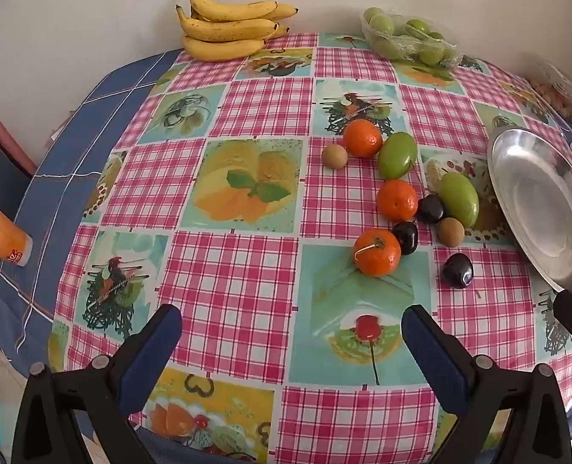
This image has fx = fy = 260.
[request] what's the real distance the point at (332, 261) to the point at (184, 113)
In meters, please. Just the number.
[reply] 0.293
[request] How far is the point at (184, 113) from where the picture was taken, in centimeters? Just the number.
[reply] 32.6
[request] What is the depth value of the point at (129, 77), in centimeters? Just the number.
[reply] 43.7
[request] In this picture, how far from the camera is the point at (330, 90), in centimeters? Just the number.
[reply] 30.9
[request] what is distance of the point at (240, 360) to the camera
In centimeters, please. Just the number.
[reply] 18.4
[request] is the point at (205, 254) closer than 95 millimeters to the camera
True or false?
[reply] False.
